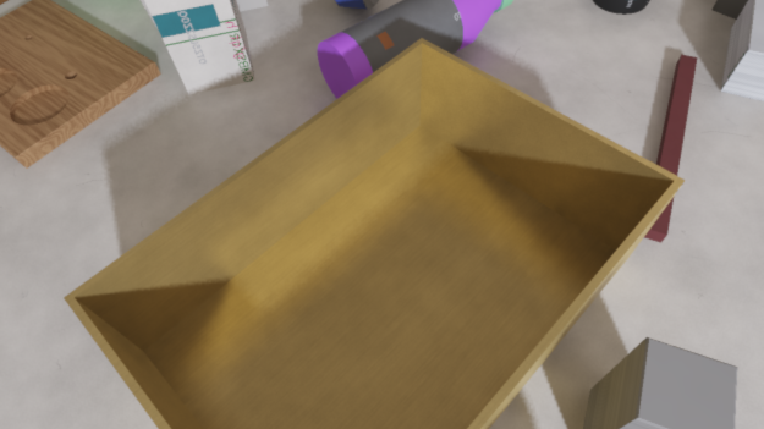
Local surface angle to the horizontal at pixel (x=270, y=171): 90 degrees
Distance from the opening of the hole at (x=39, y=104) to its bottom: 0.5 centimetres
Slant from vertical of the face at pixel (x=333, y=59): 0 degrees
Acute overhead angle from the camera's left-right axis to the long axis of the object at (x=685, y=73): 66 degrees
